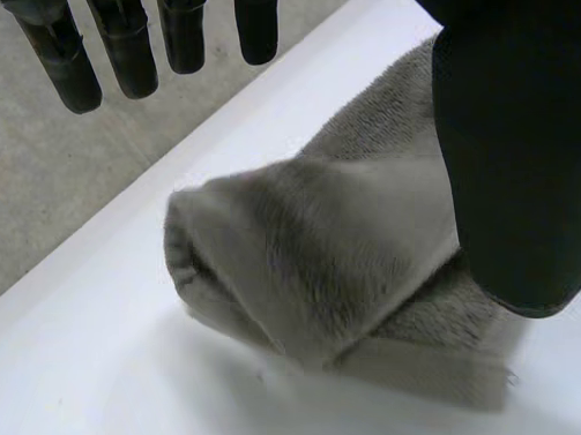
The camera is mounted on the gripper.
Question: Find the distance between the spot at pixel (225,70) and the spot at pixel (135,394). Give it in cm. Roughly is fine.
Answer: 61 cm.

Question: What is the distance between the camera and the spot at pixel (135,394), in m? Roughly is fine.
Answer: 0.25 m.

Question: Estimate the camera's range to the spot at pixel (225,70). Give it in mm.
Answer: 752 mm.

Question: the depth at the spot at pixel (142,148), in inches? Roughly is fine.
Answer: 27 in.

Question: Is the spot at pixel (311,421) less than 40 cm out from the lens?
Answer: Yep.

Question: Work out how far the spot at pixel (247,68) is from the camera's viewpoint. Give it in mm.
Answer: 774 mm.

